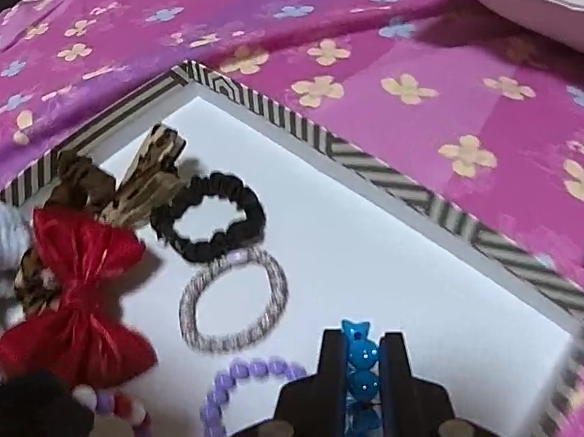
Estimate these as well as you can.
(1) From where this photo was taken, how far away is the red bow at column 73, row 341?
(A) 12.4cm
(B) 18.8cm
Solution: B
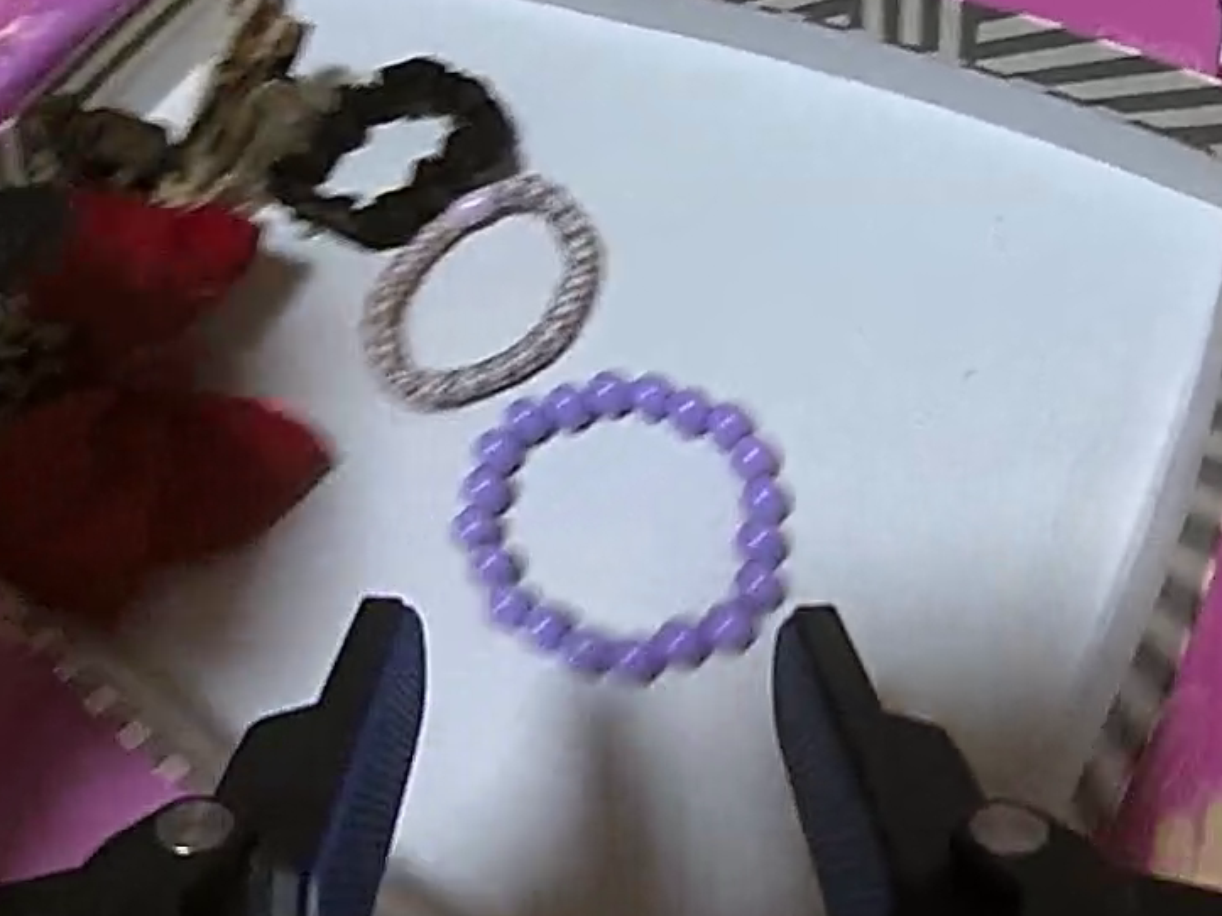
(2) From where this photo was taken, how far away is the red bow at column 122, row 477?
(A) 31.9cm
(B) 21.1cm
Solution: B
